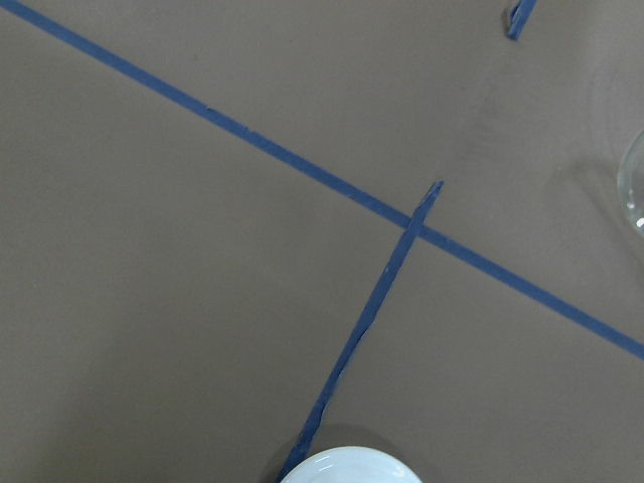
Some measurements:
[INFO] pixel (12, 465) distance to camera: 28.1 cm
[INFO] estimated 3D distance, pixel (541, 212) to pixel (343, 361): 17.9 cm
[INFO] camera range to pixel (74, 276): 30.5 cm
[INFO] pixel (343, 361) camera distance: 30.8 cm
